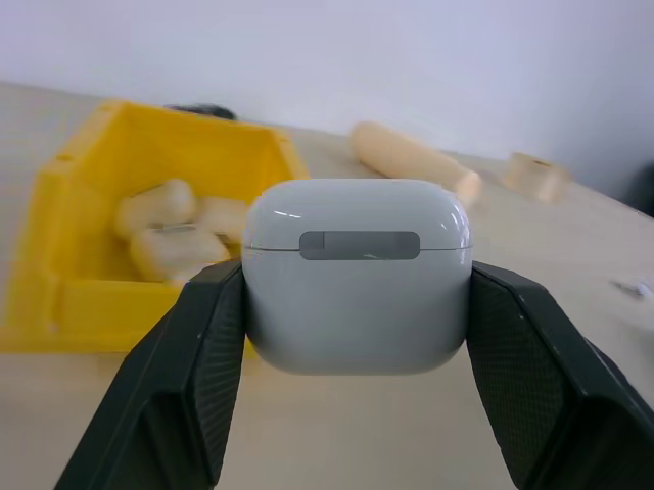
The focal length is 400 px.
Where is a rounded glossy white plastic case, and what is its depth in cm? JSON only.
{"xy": [358, 264], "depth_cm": 8.7}
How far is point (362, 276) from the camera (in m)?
0.087
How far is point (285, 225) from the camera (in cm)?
8.6
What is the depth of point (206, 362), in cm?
6.4
